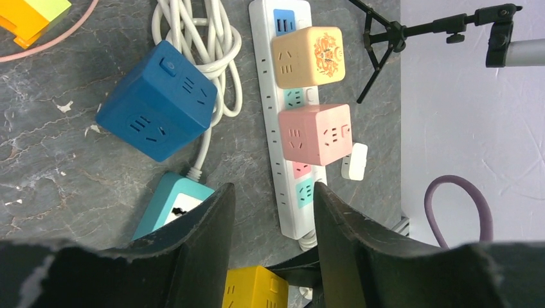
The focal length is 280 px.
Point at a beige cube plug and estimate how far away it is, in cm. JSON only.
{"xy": [307, 49], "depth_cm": 27.0}
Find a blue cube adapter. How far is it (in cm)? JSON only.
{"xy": [157, 108], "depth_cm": 19.2}
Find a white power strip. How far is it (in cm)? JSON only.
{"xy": [277, 15], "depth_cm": 30.8}
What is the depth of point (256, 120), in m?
0.34
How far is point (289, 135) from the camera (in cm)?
32.1
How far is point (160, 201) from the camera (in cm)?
25.1
